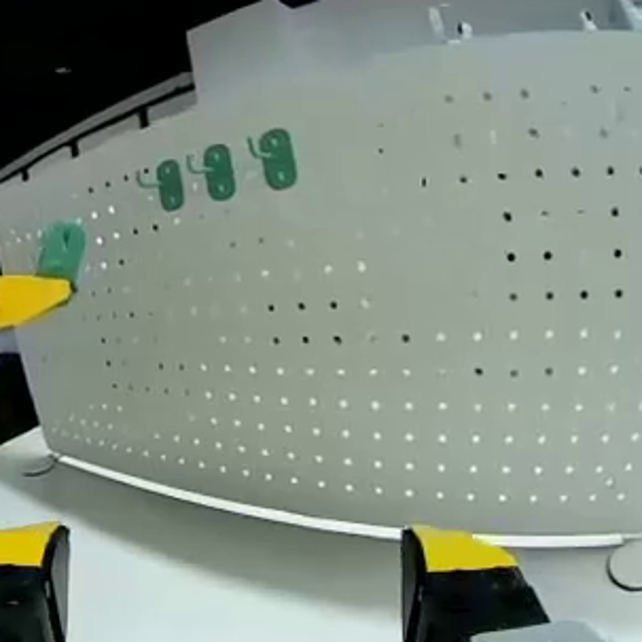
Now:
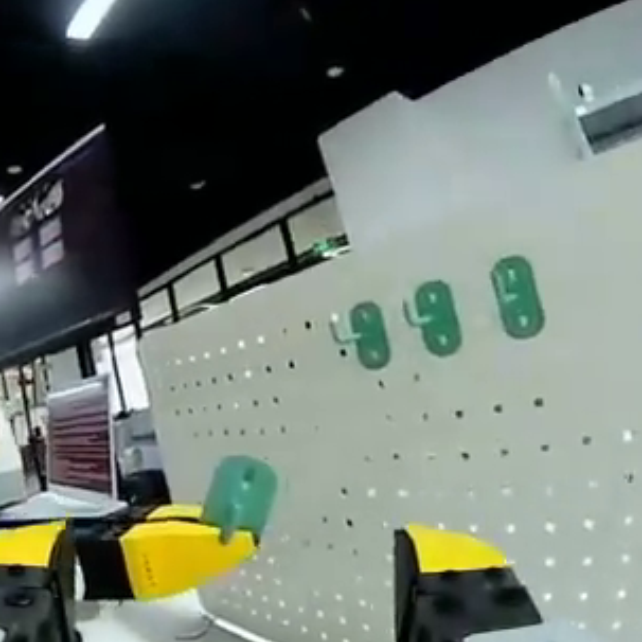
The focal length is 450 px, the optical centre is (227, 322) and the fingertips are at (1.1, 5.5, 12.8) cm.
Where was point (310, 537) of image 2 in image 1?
[148, 384]
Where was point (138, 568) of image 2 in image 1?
out of view
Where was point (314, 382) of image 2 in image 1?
[127, 222]
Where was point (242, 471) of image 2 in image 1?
[62, 232]
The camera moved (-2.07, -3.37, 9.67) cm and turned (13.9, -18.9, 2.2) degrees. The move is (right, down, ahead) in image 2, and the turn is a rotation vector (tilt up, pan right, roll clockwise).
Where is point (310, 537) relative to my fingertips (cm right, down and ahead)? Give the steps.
Match in image 1: (148, 384)
Lens distortion: too large to triangulate
Depth ≈ 34.2 cm
Right of the camera ≈ 7.0 cm
Down from the camera ≈ 18.1 cm
From the fingertips = (right, down, depth) - fingertips = (7.0, 18.1, 34.2) - (1.1, 5.5, 12.8) = (5.9, 12.6, 21.4) cm
If I closed now, would that point be between the fingertips? no
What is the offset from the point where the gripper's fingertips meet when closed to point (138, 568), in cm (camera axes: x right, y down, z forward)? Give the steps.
Match in image 1: out of view, so can't triangulate
Depth ≈ 15.1 cm
Right of the camera ≈ -3.4 cm
Down from the camera ≈ 9.5 cm
From the fingertips = (right, down, depth) - fingertips = (-3.4, 9.5, 15.1) - (1.1, 5.5, 12.8) = (-4.5, 4.0, 2.3) cm
If I closed now, would that point be between the fingertips? no
